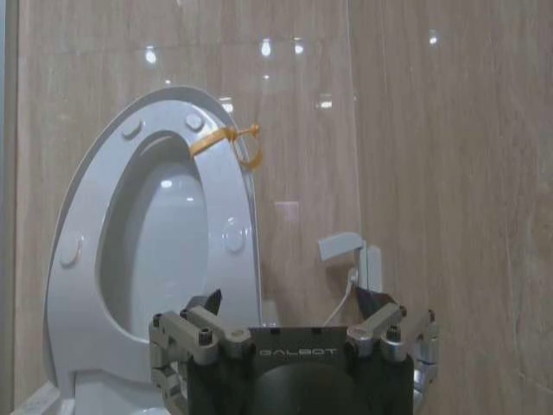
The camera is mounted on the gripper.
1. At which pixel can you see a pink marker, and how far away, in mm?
pink marker not found
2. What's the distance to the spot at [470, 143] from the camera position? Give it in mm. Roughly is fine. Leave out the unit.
360
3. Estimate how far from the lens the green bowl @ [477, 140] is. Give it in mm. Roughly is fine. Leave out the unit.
no green bowl in view
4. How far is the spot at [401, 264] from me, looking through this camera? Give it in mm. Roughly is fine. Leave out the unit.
575
